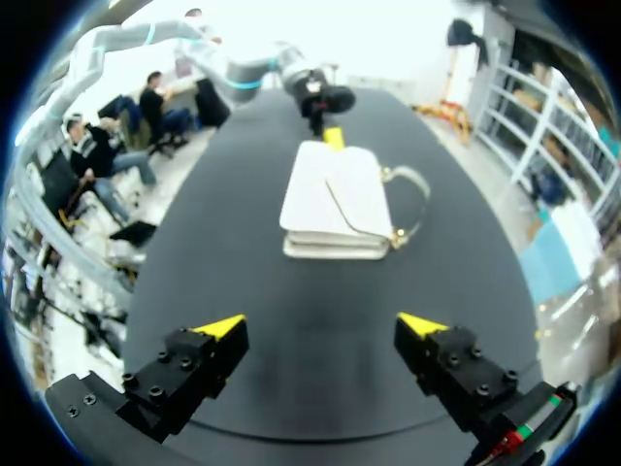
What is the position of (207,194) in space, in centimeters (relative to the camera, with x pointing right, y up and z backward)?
(-21.7, 9.1, -34.6)

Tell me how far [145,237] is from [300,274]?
96.2 centimetres

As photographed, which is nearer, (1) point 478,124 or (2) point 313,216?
(2) point 313,216

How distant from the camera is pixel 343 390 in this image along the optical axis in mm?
179

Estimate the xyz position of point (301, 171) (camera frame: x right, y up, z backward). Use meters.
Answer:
(-0.028, 0.102, -0.286)

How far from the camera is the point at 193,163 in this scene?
5.938ft

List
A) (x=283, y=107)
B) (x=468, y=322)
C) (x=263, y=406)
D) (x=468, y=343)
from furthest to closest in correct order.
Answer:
(x=283, y=107)
(x=468, y=322)
(x=263, y=406)
(x=468, y=343)

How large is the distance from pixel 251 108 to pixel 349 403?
864 millimetres

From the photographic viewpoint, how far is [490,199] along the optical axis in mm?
1544

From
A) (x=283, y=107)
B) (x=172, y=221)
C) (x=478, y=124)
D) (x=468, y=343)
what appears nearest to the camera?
(x=468, y=343)

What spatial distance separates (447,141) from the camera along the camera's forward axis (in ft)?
7.091

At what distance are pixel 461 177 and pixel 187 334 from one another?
1.830 feet

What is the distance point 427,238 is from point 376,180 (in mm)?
120

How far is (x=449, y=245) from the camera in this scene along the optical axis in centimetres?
28.9

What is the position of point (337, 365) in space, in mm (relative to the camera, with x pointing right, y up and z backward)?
(18, -134, -196)

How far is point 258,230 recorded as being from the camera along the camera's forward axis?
29.8 centimetres

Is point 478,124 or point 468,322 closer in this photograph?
point 468,322

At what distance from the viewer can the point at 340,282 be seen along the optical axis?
0.835 feet

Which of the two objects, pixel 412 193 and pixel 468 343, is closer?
pixel 468 343

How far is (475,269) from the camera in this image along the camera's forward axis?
0.262 m

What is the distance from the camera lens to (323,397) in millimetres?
175

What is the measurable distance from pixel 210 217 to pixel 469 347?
1.189ft

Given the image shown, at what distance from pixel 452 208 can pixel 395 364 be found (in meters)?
0.301
